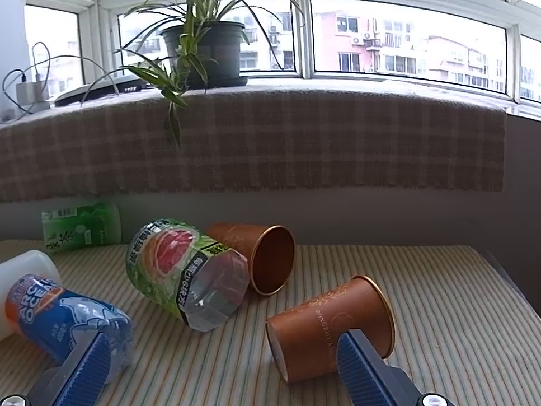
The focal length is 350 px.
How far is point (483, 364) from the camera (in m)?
0.23
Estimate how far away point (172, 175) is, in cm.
46.6
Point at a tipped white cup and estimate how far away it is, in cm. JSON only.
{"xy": [7, 285], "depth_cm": 28.7}
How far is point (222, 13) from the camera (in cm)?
47.6
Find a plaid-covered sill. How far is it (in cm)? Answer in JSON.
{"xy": [231, 143], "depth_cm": 43.3}
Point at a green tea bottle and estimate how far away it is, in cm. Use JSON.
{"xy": [83, 224], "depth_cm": 44.8}
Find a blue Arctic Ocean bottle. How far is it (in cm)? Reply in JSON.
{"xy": [63, 313], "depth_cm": 24.2}
